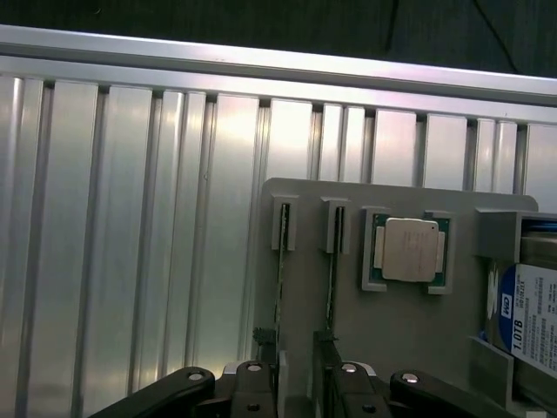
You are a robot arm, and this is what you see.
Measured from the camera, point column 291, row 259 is 9.7 inches away.
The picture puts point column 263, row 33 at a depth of 44.0 inches.
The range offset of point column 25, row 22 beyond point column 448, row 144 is 32.3 inches.
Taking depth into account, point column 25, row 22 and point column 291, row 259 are 52.3 inches apart.
